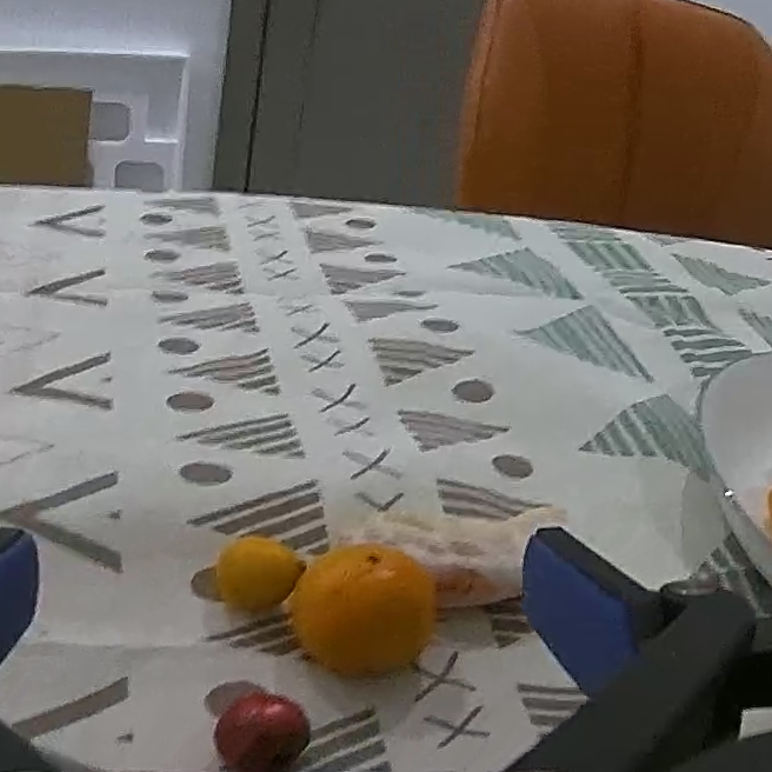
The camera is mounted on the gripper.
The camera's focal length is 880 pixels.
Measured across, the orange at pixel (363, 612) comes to 0.04 m.
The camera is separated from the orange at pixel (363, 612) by 0.24 m.
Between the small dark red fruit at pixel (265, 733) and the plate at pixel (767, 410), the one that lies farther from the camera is the plate.
